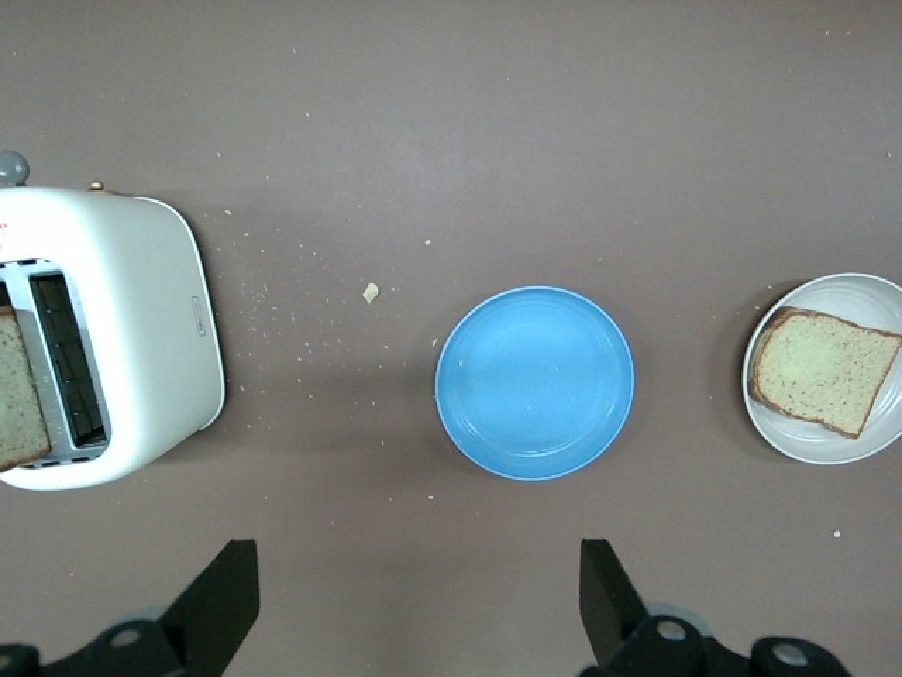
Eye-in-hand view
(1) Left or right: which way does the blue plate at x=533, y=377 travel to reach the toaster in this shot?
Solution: Left
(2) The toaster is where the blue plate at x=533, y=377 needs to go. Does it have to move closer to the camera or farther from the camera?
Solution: Closer
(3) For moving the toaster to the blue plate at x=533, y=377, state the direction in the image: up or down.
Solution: Down
